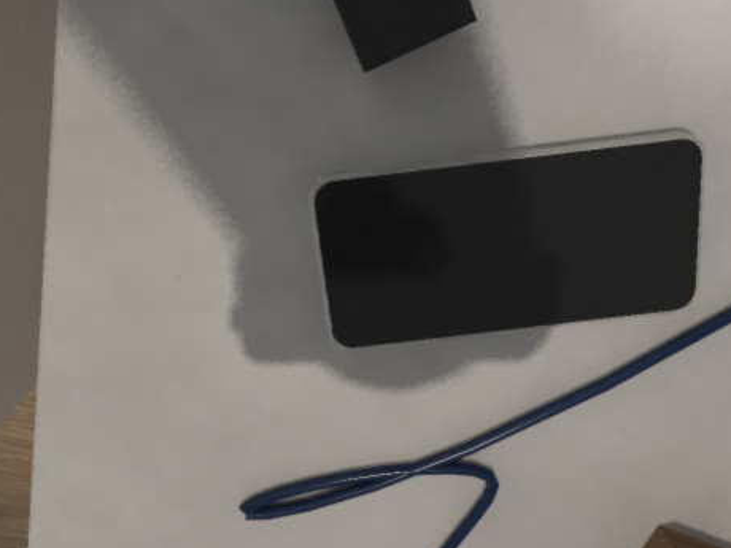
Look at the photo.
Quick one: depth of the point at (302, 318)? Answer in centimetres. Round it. 28cm
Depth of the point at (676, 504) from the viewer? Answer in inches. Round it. 12in
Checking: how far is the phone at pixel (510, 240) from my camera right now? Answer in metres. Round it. 0.26m
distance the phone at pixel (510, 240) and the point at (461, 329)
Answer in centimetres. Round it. 4cm
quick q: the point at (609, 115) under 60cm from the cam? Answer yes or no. yes
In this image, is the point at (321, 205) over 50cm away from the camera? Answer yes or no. no
